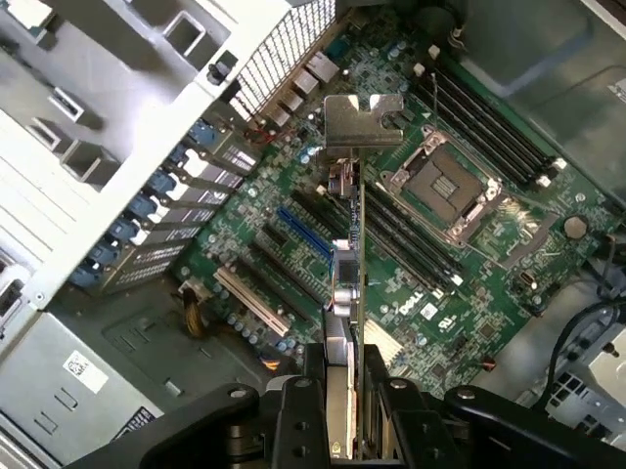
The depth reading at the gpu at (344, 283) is 14.5 cm.
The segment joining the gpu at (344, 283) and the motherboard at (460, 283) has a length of 22.4 cm.
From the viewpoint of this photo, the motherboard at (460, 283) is 33.5 cm away.
